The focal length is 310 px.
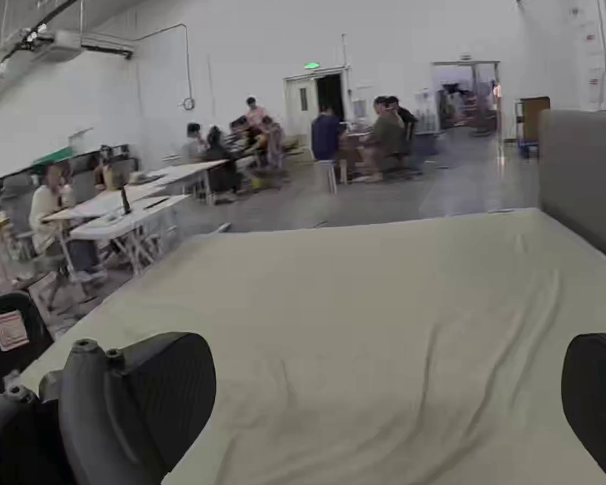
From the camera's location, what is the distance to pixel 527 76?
516.1cm

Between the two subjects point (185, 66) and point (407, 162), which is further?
point (185, 66)

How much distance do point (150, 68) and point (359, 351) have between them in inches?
363.31

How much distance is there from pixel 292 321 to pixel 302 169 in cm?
567.5

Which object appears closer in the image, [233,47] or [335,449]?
[335,449]

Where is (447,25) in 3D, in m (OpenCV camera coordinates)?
(3.026, -4.867, 5.219)

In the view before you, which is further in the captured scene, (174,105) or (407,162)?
(174,105)

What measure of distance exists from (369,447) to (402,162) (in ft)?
15.180

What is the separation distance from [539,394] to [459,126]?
7136 mm

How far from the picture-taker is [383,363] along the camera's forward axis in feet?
2.262

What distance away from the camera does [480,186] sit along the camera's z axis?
346.4cm

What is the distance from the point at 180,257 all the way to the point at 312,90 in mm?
6196

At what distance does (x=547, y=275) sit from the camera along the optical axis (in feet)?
2.525

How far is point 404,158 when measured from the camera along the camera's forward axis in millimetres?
4526

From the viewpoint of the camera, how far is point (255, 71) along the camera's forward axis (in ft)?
21.877

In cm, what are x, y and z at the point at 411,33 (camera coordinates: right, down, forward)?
(220.8, -465.3, 550.4)

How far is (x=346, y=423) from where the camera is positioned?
22.14 inches

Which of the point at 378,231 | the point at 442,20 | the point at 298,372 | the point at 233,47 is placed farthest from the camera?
the point at 233,47

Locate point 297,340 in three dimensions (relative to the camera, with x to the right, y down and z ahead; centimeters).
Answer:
(-2.5, 26.6, 83.9)

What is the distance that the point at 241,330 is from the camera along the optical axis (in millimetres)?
920

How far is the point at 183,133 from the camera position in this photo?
7.695 m

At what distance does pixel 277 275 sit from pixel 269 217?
2.511 m

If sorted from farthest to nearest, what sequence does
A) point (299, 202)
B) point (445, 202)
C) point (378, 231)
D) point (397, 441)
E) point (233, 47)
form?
point (233, 47) > point (299, 202) > point (445, 202) > point (378, 231) > point (397, 441)
